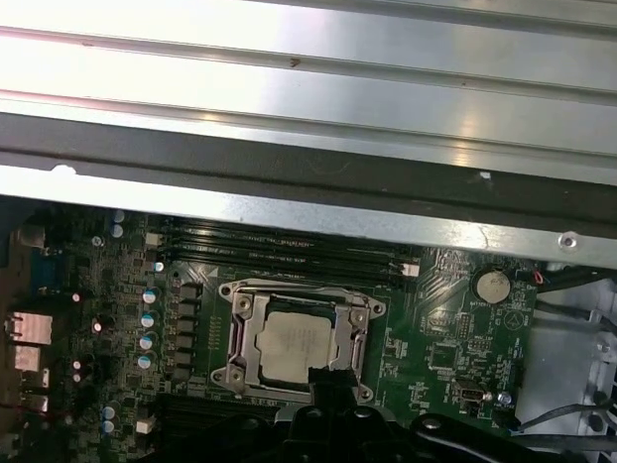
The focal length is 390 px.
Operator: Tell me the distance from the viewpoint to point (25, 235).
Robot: 21.8cm.
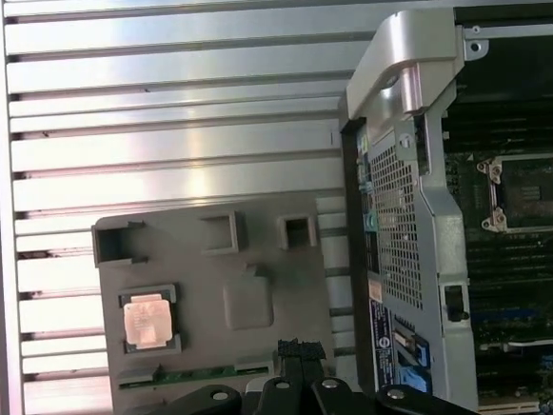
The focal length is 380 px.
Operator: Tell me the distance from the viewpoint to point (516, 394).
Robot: 34.3cm.
